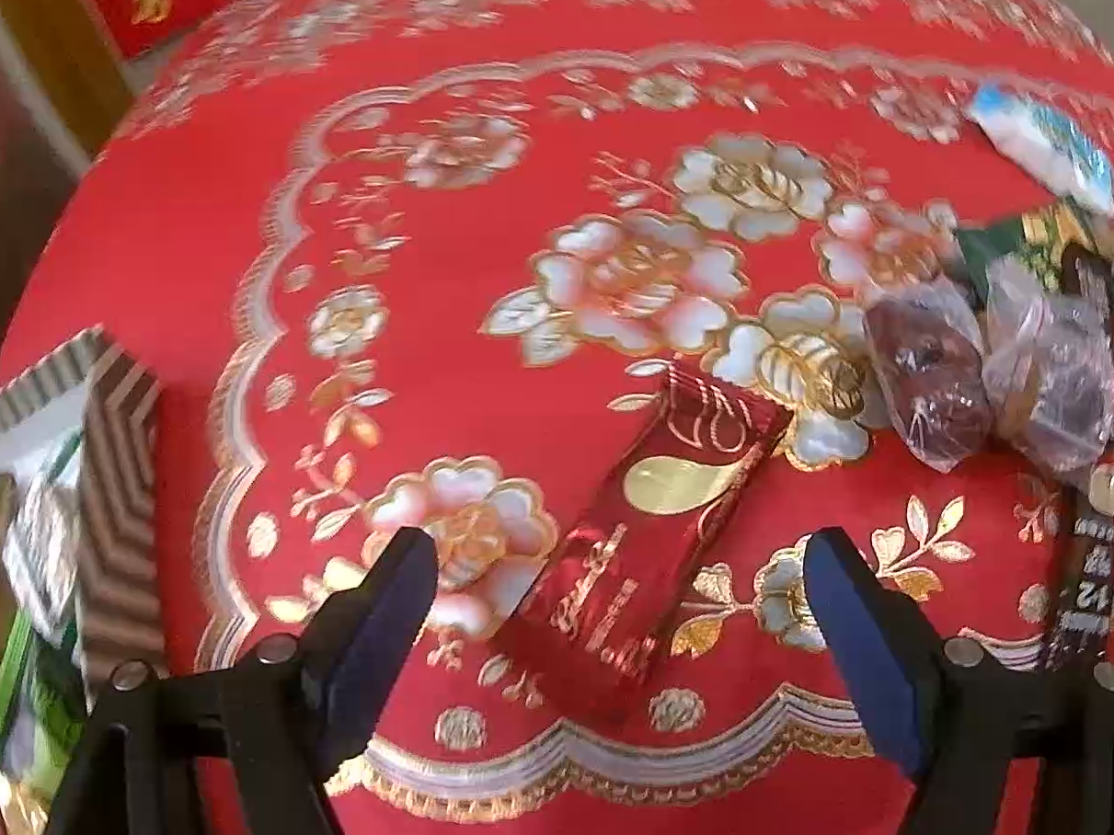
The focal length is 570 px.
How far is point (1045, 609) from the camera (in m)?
0.12
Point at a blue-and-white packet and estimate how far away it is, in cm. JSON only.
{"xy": [1042, 142], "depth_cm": 18.0}
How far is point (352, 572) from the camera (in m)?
0.13
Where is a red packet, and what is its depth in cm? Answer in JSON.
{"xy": [661, 508], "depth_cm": 12.4}
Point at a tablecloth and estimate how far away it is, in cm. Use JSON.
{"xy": [405, 169], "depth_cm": 19.4}
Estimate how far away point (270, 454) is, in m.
0.14
